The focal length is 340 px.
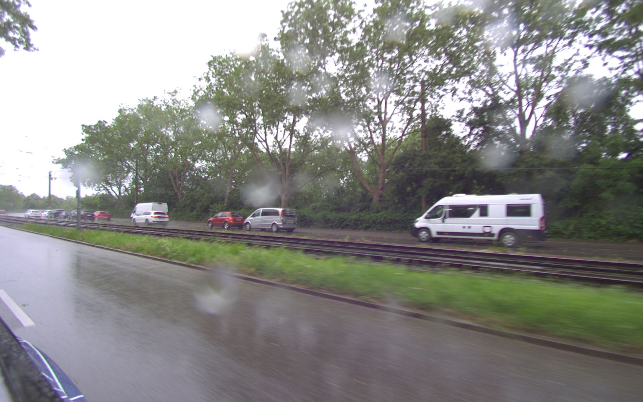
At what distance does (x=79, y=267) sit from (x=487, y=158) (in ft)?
79.2

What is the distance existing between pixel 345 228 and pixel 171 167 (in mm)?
26930

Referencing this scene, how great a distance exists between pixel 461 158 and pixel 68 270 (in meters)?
21.4

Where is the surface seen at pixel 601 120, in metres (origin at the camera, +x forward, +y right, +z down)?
(29.17, 23.93, -6.66)

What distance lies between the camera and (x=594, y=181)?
19.9 meters

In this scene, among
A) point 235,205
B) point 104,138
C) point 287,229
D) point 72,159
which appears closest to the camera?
point 287,229

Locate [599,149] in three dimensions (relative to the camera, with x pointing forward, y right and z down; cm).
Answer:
(1895, 1544, -277)

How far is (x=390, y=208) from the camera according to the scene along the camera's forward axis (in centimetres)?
2722

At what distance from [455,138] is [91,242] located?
72.2 ft

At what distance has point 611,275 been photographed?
6.87 meters

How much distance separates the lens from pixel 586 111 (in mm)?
28818

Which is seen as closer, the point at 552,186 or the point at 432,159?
the point at 552,186

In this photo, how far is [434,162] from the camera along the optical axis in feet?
87.2

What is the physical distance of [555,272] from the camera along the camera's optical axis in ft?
24.5

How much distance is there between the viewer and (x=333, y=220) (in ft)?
97.2

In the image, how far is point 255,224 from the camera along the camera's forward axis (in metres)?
27.4

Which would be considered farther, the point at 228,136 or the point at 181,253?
the point at 228,136

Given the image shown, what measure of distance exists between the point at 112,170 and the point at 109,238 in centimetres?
4526

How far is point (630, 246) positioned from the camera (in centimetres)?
1814

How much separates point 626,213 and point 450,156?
9566mm

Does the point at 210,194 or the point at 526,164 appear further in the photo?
the point at 210,194

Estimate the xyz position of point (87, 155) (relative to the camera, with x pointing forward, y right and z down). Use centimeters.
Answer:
(5896, -4126, -775)

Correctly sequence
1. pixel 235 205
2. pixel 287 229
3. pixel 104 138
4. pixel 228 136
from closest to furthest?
pixel 287 229, pixel 228 136, pixel 235 205, pixel 104 138
